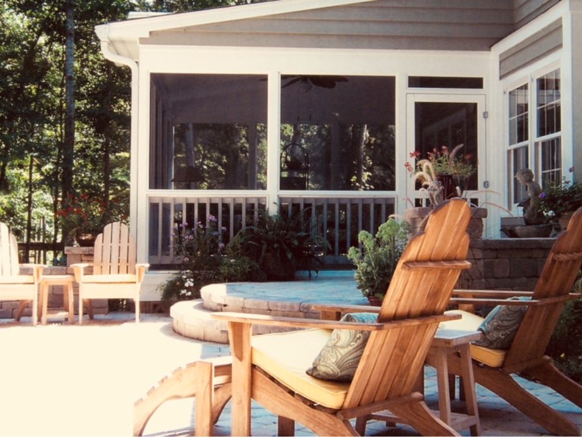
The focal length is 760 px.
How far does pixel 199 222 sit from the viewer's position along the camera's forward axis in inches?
339

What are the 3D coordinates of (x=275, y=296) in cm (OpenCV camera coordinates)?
(-13, 64, 625)

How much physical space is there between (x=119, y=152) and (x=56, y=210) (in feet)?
6.77

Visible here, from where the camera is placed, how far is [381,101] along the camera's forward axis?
12.7 m

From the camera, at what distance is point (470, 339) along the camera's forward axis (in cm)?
321

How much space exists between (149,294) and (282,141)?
556 centimetres

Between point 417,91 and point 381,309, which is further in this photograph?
point 417,91

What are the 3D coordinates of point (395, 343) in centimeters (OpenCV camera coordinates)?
(36, 43, 261)

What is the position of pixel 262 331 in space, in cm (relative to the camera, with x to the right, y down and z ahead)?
(-22, 89, 604)

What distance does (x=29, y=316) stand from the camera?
8246mm

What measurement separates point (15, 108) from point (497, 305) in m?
11.5

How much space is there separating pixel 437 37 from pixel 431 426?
6821 mm

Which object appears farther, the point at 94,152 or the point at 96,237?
the point at 94,152

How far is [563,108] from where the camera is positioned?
7.05 meters

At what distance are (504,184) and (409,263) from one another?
6.46m

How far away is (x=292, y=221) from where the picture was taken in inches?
331

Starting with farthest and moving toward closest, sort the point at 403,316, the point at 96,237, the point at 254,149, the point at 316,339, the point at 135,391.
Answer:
the point at 254,149
the point at 96,237
the point at 135,391
the point at 316,339
the point at 403,316

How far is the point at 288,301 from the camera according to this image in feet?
19.3

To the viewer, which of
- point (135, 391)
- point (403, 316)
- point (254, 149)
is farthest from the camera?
point (254, 149)

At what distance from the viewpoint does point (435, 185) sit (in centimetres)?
607

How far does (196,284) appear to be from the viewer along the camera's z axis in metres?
8.07

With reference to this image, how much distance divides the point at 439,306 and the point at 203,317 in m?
3.68

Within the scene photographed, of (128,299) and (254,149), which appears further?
(254,149)
